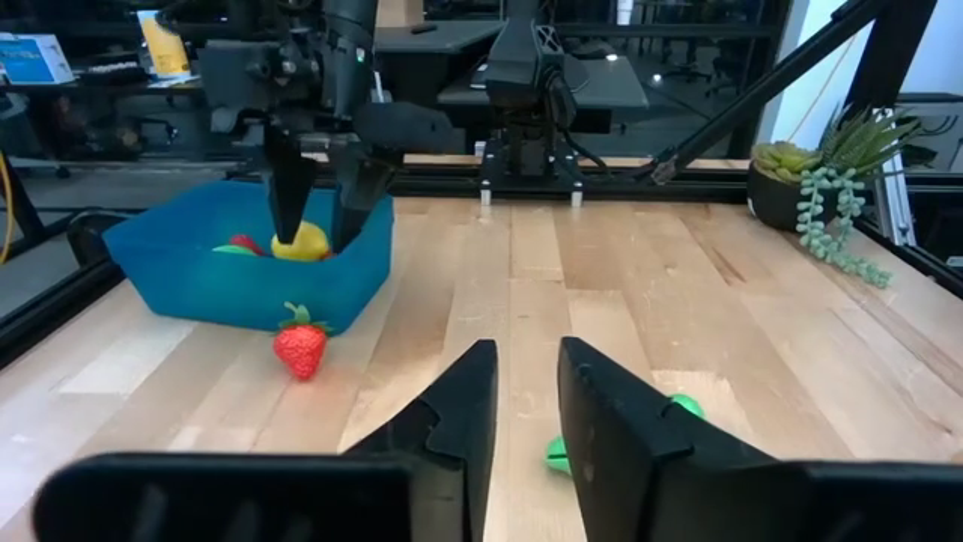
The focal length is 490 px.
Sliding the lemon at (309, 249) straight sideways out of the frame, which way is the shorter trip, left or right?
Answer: left
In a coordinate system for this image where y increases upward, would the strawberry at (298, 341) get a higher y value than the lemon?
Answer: no
